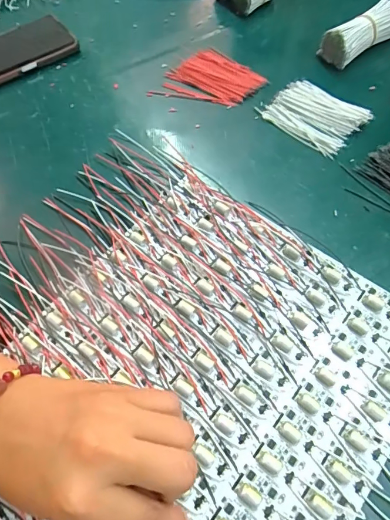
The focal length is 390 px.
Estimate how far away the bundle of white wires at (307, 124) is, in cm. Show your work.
Edge pixels: (255, 108), (373, 118)
True size ≈ 11.4 cm
Size in the image = sqrt((373 - 255)^2 + (118 - 108)^2) = 118 px
Distance = focal length * true size / size in the image = 390 * 11.4 / 118 = 37.7 cm
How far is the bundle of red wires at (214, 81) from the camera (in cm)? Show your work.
Edge pixels: (147, 94), (267, 82)
True size ≈ 12.8 cm
Size in the image = sqrt((267 - 147)^2 + (94 - 82)^2) = 121 px
Distance = focal length * true size / size in the image = 390 * 12.8 / 121 = 41.3 cm
